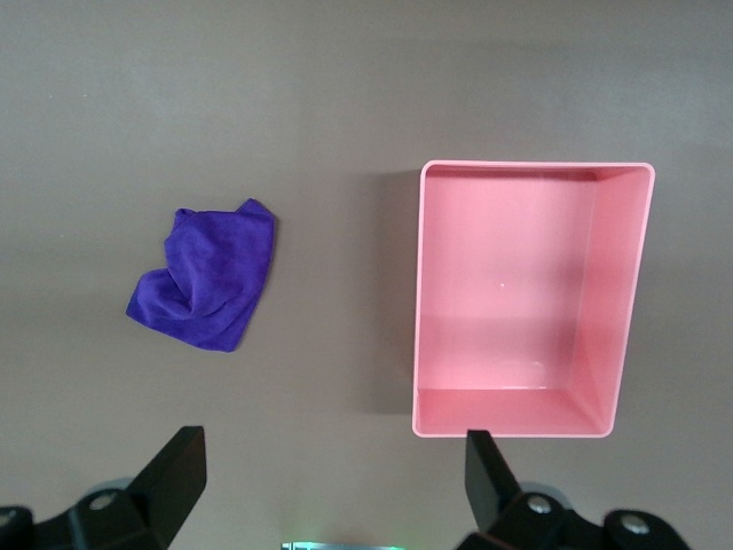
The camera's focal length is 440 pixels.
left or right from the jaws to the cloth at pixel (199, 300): left
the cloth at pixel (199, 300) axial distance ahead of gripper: 39 cm
